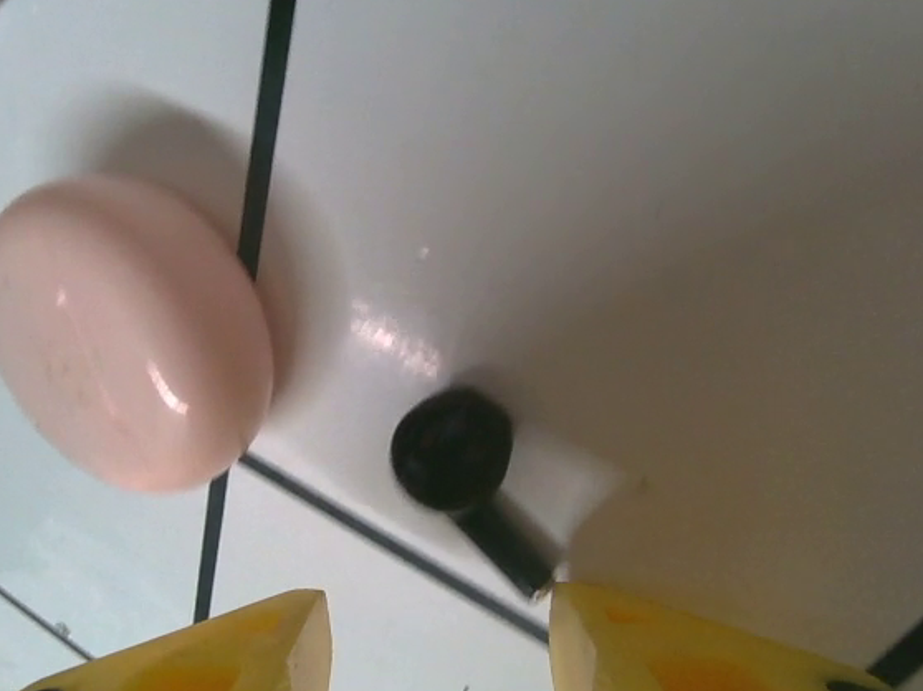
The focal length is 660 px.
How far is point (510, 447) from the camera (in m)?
0.087
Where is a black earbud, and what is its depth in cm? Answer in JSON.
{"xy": [457, 455], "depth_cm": 8.4}
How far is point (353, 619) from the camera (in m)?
0.121
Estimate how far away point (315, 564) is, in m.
0.119
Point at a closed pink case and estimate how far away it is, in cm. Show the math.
Location: (126, 331)
Opposite edges: (33, 189), (222, 472)
Size in the image = sqrt((222 - 33)**2 + (472 - 189)**2) = 340 px
Real size ~ 4.8 cm
Distance from the camera = focal length * real size / size in the image = 660 * 4.8 / 340 = 9.3 cm
